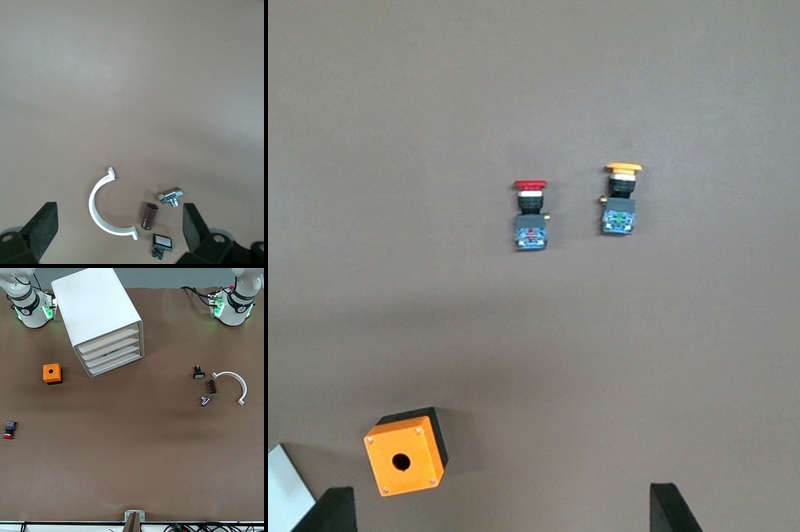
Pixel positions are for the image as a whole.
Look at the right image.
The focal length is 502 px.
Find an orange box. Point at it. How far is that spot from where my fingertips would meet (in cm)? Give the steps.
Where the fingertips would meet: at (503, 494), depth ≈ 16.4 cm
Orange box: at (405, 452), depth ≈ 57.7 cm
Ahead = object depth - fingertip depth = 57.7 - 16.4 = 41.3 cm
Right of the fingertips ≈ -14.0 cm
Down from the fingertips ≈ 10.3 cm
Total distance = √(ahead² + right² + down²) = √(41.3² + (-14.0)² + 10.3²) = 44.8 cm
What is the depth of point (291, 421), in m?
0.643
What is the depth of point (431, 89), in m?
0.563
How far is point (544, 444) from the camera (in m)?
0.639
